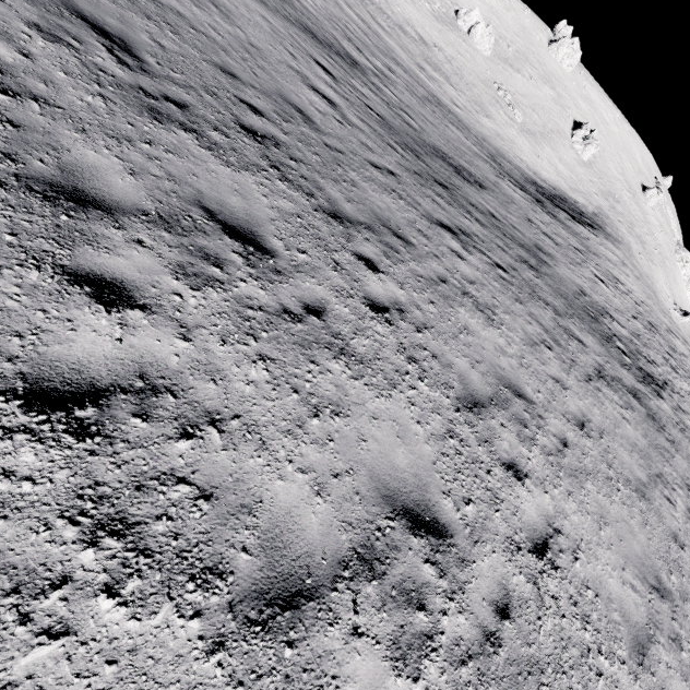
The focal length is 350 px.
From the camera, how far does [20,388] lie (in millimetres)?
2399

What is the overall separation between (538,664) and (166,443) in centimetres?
458

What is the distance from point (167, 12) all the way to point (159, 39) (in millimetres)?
1687

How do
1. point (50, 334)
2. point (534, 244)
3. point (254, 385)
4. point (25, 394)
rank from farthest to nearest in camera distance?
point (534, 244)
point (254, 385)
point (50, 334)
point (25, 394)

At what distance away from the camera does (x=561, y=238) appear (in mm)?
22399

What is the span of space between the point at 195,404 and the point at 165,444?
1.38ft

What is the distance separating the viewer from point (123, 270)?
334 centimetres

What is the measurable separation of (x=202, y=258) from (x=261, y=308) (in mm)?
865

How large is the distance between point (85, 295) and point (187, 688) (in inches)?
116

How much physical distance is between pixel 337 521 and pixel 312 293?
2.88 meters

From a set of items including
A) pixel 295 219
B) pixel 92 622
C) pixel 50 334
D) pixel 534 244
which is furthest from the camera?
pixel 534 244

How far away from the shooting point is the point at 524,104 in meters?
52.2

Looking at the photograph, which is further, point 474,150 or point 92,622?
point 474,150

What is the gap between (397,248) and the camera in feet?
23.9

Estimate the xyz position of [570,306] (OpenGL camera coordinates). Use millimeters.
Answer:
(8596, 1479, -13298)

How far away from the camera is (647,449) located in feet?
31.9

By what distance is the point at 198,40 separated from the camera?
7.43 m

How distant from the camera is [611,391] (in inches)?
417

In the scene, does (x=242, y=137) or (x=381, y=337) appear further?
(x=242, y=137)

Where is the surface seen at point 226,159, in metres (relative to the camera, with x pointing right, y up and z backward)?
(-1.83, 2.86, -5.41)

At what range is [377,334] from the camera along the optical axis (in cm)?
519

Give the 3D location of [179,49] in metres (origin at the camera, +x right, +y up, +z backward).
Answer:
(-3.15, 5.62, -6.67)

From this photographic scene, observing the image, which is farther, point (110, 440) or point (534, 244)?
point (534, 244)
